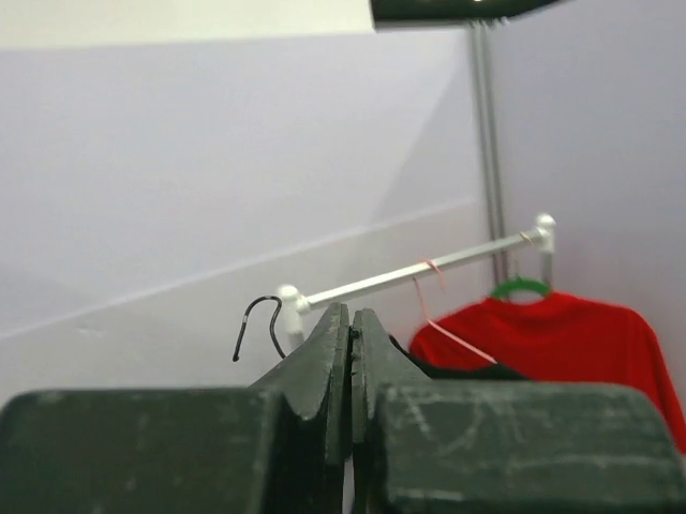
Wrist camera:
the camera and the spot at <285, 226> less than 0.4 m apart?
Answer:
no
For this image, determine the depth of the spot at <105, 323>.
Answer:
approx. 0.671 m
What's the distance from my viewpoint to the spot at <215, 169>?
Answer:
approx. 0.734 m
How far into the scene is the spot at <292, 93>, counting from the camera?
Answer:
approx. 0.791 m
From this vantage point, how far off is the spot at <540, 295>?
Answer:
approx. 0.819 m
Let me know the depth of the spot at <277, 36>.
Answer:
approx. 0.766 m
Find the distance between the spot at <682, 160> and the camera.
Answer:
approx. 0.721 m
